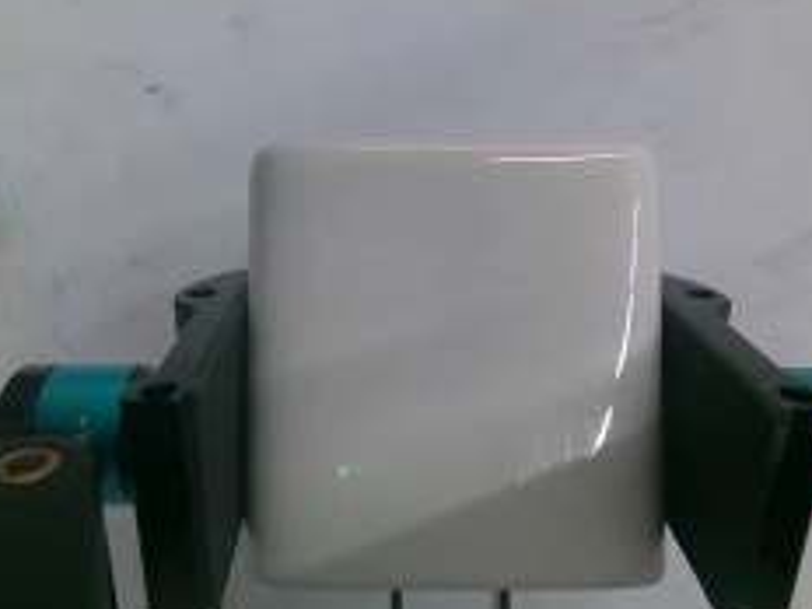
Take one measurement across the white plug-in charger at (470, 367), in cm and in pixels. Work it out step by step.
True size ≈ 4.9 cm
Edges: (250, 367), (659, 367)
Size in pixels = 659 − 250 = 409 px
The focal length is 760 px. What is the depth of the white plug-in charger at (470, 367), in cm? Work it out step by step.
Distance from the camera = focal length × true size / size in pixels = 760 × 4.9 / 409 = 9.1 cm
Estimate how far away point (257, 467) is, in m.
0.090
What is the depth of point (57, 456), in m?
0.072
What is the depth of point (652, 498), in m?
0.089
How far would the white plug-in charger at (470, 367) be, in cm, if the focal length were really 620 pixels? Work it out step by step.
Distance from the camera = focal length × true size / size in pixels = 620 × 4.9 / 409 = 7.4 cm
